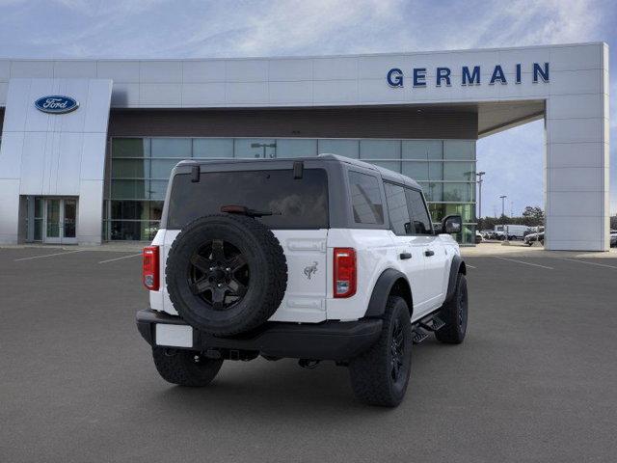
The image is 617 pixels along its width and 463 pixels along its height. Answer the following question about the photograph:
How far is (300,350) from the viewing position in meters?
3.92

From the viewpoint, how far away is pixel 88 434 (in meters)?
3.84

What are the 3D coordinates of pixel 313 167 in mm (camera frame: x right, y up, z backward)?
(39, 468, -4281)

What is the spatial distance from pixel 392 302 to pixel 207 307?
4.59ft

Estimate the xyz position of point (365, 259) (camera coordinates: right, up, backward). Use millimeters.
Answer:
(400, -199, -4098)

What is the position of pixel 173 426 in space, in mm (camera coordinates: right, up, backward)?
(-921, -1328, -3992)

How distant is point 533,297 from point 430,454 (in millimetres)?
8445

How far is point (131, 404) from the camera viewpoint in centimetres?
448

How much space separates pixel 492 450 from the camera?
3590 millimetres

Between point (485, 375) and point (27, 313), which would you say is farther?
point (27, 313)

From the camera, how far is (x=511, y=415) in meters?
4.26

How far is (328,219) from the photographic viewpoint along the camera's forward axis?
13.4ft

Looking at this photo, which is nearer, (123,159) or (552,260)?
(552,260)

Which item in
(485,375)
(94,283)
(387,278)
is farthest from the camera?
(94,283)

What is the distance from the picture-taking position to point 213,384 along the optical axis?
16.6ft

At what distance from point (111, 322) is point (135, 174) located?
24.9 metres

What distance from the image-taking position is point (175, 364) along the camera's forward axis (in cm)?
472

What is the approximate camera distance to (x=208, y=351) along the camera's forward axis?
4.20 meters

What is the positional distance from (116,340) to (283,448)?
3881mm

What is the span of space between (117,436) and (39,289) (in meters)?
8.95

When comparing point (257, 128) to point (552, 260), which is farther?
point (257, 128)

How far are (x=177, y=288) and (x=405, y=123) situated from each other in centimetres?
2822

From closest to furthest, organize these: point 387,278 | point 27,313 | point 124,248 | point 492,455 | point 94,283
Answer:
point 492,455, point 387,278, point 27,313, point 94,283, point 124,248
